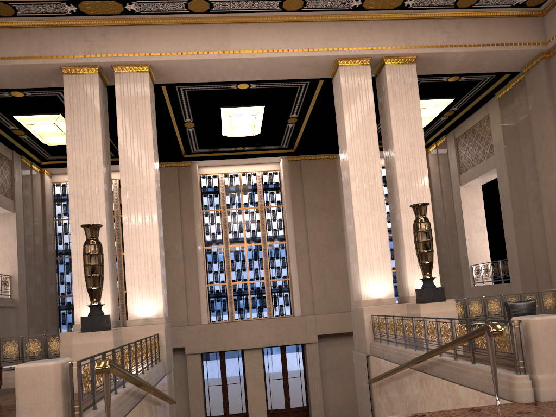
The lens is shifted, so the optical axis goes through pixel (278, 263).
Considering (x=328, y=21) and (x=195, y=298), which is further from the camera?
(x=195, y=298)

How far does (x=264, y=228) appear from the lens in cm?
1734

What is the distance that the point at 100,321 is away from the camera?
8006 mm

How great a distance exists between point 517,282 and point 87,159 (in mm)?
11018

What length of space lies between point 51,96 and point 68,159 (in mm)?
2810

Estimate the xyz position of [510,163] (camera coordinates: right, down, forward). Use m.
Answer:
(6.15, -2.64, 12.67)

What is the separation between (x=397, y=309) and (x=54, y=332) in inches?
463

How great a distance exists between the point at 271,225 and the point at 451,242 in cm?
628

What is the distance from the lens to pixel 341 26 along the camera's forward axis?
1031 centimetres

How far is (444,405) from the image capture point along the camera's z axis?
625 centimetres

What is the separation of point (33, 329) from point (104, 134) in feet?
25.2

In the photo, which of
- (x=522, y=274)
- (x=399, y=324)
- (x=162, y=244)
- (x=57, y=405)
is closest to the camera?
(x=57, y=405)

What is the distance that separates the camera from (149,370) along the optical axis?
25.6 feet

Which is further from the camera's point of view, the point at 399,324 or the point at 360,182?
the point at 360,182

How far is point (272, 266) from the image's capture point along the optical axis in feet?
56.6

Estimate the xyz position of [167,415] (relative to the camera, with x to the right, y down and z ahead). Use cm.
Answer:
(-203, 279, 880)

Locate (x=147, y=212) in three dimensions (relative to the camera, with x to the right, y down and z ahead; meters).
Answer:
(-2.64, -1.03, 9.70)

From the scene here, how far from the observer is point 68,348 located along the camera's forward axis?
356 inches

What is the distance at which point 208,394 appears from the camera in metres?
16.2

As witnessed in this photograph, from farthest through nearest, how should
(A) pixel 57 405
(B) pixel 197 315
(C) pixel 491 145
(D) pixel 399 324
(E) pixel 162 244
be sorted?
(B) pixel 197 315, (C) pixel 491 145, (E) pixel 162 244, (D) pixel 399 324, (A) pixel 57 405

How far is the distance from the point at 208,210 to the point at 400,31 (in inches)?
358

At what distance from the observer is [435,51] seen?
10.5m
